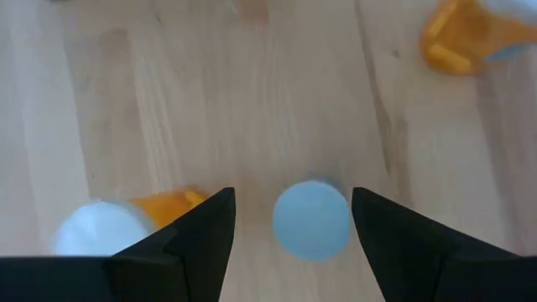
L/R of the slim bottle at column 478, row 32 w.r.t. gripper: Right.
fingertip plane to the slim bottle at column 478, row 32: 0.04 m.
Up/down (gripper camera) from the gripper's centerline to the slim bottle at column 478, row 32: Up.
